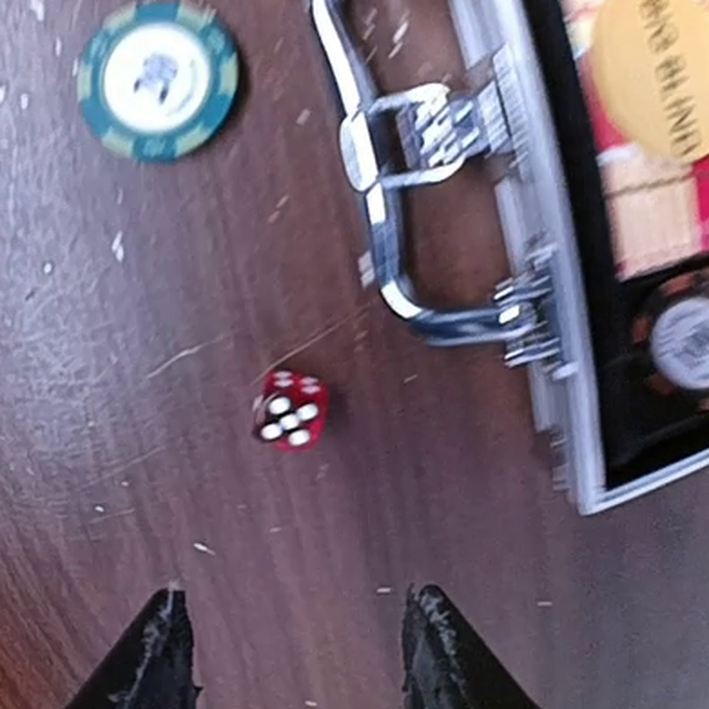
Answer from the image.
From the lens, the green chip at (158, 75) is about 14.2 cm away.
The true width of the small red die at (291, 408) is 1.8 cm.
